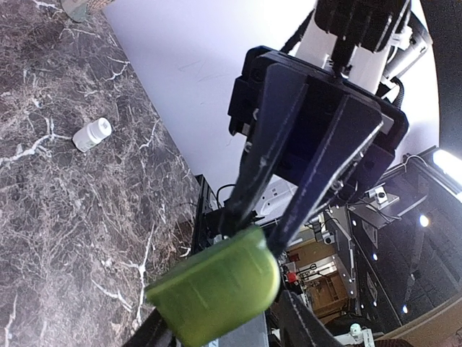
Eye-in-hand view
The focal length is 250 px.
(1) Is the pixel column number of the white bottle @ x=95, y=131 lower than that of the image's centre column?
Solution: yes
(2) Measuring x from the photo's centre, increasing to the left, is the white bottle @ x=95, y=131's horizontal error positive or negative?
Solution: positive
